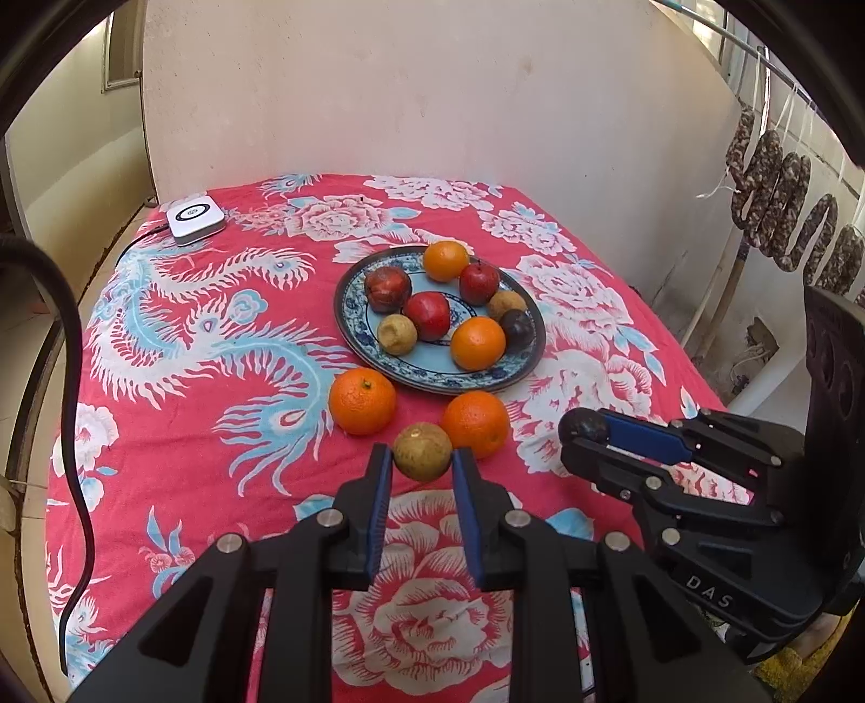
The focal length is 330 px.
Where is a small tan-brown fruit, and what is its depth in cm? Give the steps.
Location: (421, 451)
Opposite edges: (400, 432), (445, 472)
Span in the image = √((445 - 400)² + (472 - 432)²) = 60 px
Real span ≈ 2.3 cm
Depth = focal length × real span / span in the image = 330 × 2.3 / 60 = 12.6 cm
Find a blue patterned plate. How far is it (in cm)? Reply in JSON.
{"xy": [352, 325], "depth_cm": 20.7}
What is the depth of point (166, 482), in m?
0.130
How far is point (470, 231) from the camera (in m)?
0.340
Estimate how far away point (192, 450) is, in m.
0.145
